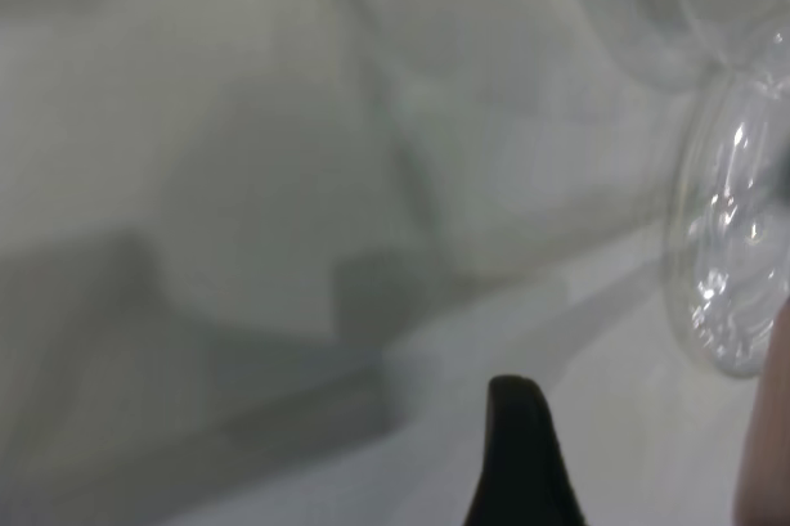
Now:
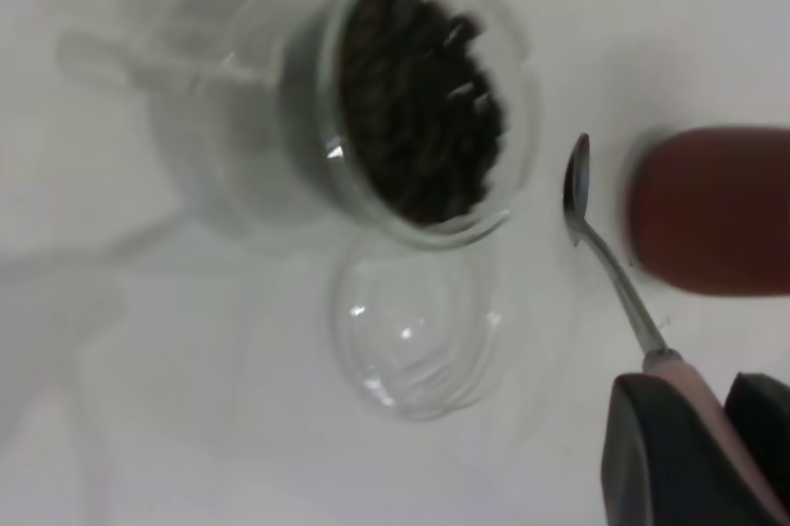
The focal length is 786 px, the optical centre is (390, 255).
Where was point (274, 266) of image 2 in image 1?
[601, 66]
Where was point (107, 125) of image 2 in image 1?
out of view
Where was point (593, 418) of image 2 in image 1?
out of view
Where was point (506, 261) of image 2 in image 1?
out of view
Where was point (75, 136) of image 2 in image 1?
out of view
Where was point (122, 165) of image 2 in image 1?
out of view
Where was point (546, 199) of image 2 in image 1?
out of view
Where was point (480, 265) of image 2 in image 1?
out of view
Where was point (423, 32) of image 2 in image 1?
out of view
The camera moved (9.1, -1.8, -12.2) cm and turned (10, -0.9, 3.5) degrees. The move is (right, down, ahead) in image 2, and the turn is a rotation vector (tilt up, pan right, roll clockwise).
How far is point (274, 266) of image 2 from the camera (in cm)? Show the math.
Match in image 1: (601, 66)
Lens distortion: small
Without the rotation = (601, 66) rotated by (-10, 0.9, -3.5) degrees = (601, 194)
Parallax in x = 601 - 274 = 327 px
Pixels from centre = 601 - 390 = 211 px
Depth = (focal length * move right - pixels from centre * move ahead) / parallax = (786 * 9.1 - 211 * (-12.2)) / 327 = (7152.6 - (-2574.2)) / 327 = 9726.8 / 327 = 29.7 cm
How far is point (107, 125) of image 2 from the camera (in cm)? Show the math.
Match in image 1: out of view, so can't triangulate
Estimated depth ≈ 25.6 cm
